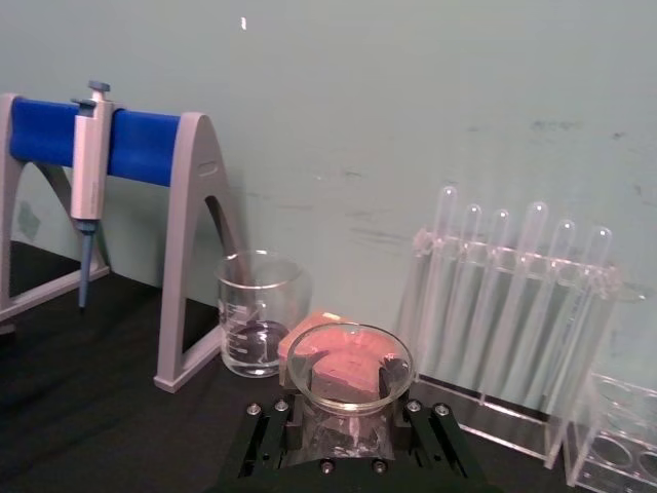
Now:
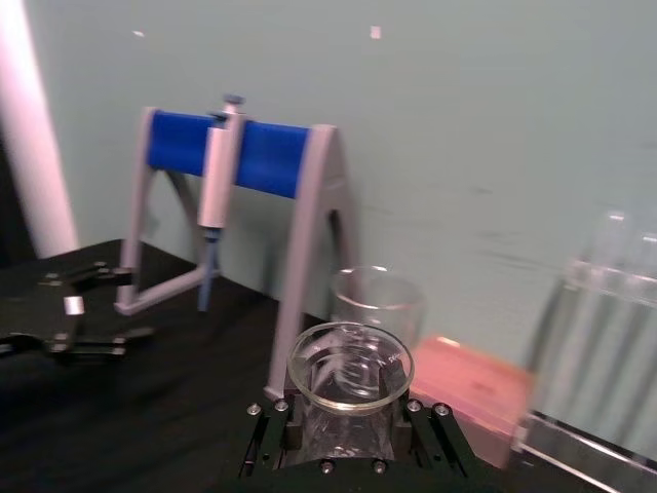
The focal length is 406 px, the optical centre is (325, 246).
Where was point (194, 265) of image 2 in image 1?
[78, 263]
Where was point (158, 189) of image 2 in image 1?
[29, 183]
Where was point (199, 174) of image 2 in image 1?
[70, 165]
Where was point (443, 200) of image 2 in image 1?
[317, 184]
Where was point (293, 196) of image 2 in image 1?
[168, 184]
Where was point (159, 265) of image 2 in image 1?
[40, 265]
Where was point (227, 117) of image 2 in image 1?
[93, 105]
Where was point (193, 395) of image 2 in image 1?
[76, 393]
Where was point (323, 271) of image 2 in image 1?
[209, 259]
